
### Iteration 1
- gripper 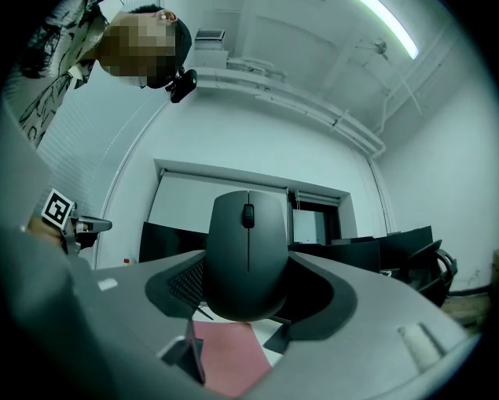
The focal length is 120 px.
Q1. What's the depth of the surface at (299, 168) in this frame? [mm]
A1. 1146 millimeters.

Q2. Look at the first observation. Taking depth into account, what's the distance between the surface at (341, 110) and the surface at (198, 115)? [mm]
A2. About 1859 millimeters apart.

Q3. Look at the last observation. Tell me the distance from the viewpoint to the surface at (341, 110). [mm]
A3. Maybe 1112 millimeters.


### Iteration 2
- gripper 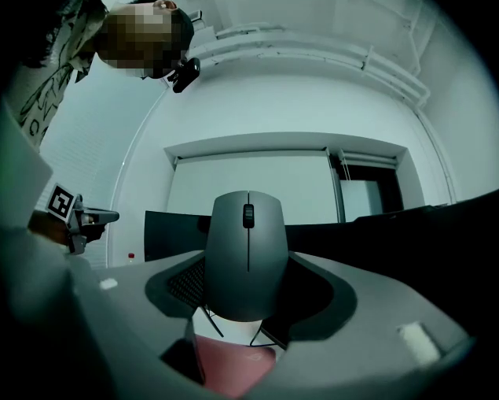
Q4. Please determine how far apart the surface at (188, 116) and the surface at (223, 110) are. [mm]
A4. approx 359 millimeters

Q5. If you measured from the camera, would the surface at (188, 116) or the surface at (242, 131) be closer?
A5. Closer: the surface at (242, 131)

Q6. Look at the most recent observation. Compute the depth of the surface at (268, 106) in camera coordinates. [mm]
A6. Depth: 768 millimeters.

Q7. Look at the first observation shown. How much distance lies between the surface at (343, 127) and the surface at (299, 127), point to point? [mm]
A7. Around 728 millimeters.

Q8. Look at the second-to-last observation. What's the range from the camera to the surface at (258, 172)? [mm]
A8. Roughly 1025 millimeters from the viewpoint.

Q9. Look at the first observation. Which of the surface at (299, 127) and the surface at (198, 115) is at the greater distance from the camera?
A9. The surface at (299, 127) is the more distant one.

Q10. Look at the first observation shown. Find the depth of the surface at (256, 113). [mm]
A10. Roughly 1370 millimeters.

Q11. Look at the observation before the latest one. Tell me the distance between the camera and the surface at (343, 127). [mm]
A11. I'd say 1327 millimeters.

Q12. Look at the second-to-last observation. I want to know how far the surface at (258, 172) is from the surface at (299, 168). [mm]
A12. 451 millimeters

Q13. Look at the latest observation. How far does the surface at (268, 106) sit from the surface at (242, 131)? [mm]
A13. ~331 millimeters

